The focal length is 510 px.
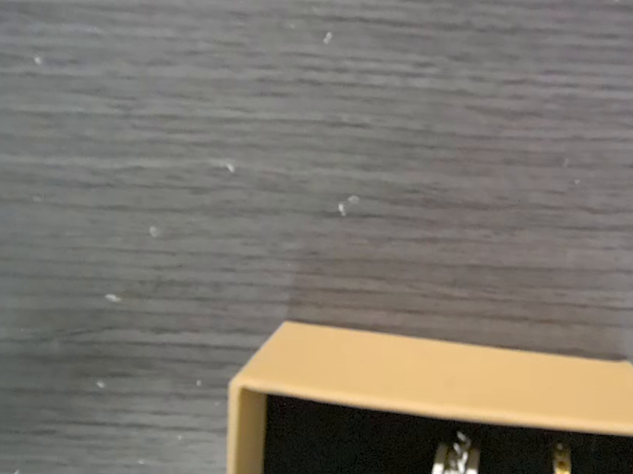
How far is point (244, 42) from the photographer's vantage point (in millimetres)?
109

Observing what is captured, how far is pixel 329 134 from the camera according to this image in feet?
0.35

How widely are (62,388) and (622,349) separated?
0.414 ft

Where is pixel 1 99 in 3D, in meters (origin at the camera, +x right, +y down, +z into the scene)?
(-0.062, -0.027, 0.127)

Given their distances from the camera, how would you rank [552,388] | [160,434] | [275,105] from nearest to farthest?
1. [552,388]
2. [275,105]
3. [160,434]

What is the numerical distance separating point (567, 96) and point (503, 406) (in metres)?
0.06

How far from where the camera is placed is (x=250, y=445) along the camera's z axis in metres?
0.11

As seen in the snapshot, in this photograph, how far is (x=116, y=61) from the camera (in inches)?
4.64

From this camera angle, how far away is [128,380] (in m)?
0.13

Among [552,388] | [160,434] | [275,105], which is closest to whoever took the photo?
[552,388]

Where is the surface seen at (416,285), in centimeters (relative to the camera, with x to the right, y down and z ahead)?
(2.2, 1.0, 10.8)

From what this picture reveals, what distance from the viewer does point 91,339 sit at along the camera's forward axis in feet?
0.44

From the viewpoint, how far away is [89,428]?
5.45 inches

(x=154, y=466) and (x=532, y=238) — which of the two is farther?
(x=154, y=466)

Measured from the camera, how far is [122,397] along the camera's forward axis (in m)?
0.13

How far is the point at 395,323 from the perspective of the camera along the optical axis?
0.11m

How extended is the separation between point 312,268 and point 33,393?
0.07 metres

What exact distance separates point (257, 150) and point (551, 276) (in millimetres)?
66

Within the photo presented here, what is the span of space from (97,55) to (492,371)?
0.10 metres

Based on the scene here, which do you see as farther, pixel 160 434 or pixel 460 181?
pixel 160 434

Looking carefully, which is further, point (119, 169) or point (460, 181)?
point (119, 169)

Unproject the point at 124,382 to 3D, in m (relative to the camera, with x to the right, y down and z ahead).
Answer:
(-0.040, 0.030, 0.133)

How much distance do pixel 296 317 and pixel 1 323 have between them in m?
0.07
